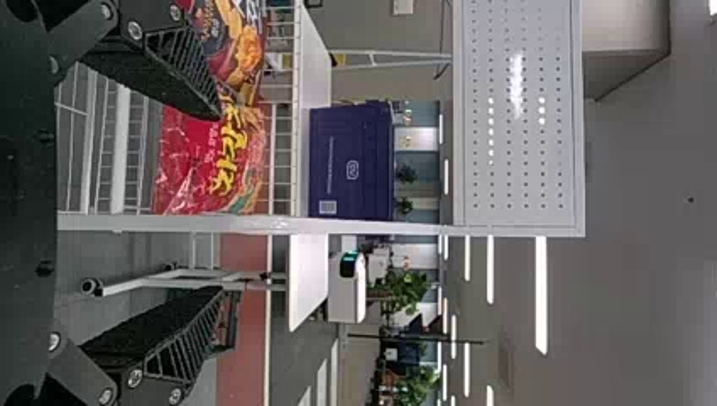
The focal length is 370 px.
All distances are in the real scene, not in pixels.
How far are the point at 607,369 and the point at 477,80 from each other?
300.4 centimetres

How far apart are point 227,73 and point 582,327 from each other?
11.491 feet

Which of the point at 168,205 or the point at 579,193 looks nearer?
the point at 168,205

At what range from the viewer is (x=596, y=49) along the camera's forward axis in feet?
6.946

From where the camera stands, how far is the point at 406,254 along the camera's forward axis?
26.878 feet

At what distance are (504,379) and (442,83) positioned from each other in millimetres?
4424

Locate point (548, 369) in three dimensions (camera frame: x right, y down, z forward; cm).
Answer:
(188.9, 172.1, 372.6)

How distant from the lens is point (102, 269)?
56.36 inches

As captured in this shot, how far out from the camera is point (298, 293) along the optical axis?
4.388 ft

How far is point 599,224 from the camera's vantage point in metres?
2.823

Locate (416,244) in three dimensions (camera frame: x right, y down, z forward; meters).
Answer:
(1.172, 0.956, 8.172)

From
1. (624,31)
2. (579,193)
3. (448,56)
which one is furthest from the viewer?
(624,31)

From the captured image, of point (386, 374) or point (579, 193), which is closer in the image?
point (579, 193)

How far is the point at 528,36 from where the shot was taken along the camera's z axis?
0.575 m

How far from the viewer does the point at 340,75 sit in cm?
252.1

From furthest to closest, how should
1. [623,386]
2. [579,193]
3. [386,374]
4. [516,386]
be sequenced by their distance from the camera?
[386,374], [516,386], [623,386], [579,193]

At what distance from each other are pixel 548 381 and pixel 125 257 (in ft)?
12.991

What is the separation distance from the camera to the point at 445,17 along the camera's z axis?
7.381 ft

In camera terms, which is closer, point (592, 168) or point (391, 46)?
point (391, 46)

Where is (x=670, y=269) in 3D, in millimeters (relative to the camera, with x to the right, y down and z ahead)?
(1729, 386, 2052)

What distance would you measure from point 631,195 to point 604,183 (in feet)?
1.123

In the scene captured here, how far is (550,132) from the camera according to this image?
57.0cm

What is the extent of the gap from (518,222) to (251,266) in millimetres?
2005
